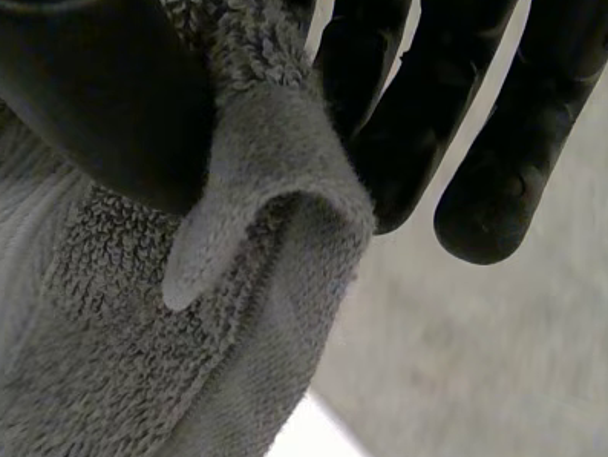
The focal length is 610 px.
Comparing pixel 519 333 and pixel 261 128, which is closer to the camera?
pixel 261 128

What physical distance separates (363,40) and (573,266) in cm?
51.9

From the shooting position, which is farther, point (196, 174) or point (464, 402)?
point (464, 402)

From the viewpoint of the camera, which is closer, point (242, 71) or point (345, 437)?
point (242, 71)

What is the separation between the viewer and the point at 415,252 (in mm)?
643

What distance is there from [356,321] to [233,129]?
60.0 centimetres

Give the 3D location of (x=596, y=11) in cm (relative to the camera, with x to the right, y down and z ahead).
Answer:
(4.9, -3.6, 10.3)

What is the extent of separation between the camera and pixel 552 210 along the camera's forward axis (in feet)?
1.954

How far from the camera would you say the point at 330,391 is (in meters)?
0.679

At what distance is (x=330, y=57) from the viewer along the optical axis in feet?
0.463

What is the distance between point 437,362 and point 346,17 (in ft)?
1.790

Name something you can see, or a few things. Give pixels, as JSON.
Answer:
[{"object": "towel", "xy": [40, 411]}]

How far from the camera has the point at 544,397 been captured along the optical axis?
59.8 centimetres

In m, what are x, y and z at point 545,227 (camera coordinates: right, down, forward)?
(0.238, 0.000, 0.598)

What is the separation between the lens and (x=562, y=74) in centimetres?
11.2

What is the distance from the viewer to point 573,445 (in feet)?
1.933

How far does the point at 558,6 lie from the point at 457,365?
56.5cm

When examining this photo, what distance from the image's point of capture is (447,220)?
0.112 m
